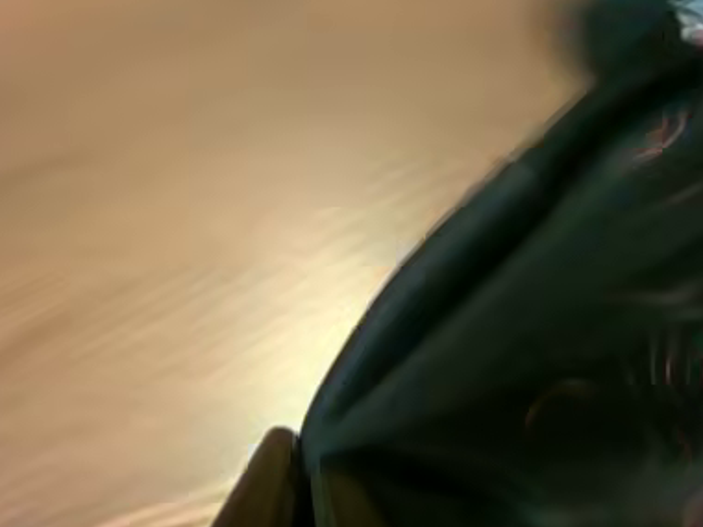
### Does point (193, 148) appear deeper in the image than point (541, 459)? True or false?
true

### What distance separates the black cloth located at (604, 337) from the camera (mm)? Reply in plain English.
The distance between the camera and the black cloth located at (604, 337) comes out to 303 mm.

### Measured from the camera, is point (457, 487) farther than point (10, 263)? True or false?
false

